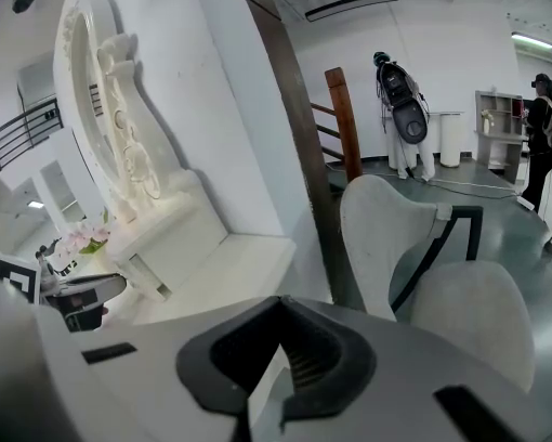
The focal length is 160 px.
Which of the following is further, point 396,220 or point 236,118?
point 396,220

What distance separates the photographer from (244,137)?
0.568 ft

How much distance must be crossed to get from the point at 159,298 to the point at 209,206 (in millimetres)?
158

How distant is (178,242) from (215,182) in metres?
0.10

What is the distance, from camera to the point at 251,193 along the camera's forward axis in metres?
0.22

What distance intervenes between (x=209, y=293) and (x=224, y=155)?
0.18 metres

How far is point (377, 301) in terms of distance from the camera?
0.502 feet

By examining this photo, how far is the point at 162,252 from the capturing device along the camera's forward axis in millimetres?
192

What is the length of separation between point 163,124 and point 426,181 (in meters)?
2.49

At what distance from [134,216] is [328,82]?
1630 millimetres

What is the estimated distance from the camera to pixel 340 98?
1.16 m

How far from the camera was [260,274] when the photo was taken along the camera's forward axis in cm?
19.0

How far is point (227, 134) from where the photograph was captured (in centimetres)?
18.0

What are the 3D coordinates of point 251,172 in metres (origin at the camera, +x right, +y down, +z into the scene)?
(-0.030, -0.060, 0.198)

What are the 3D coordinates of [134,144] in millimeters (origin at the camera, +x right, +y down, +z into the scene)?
(-247, -132, 221)

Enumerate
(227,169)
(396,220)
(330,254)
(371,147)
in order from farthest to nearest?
(371,147) → (330,254) → (396,220) → (227,169)

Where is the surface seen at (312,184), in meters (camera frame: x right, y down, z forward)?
(0.077, -0.077, 0.337)

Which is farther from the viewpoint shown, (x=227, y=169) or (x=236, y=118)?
(x=227, y=169)

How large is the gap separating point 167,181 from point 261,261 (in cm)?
19.4

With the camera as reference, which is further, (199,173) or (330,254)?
(330,254)

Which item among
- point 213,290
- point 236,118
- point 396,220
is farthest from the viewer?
point 396,220

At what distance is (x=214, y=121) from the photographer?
0.18 metres

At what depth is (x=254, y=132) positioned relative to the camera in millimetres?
179
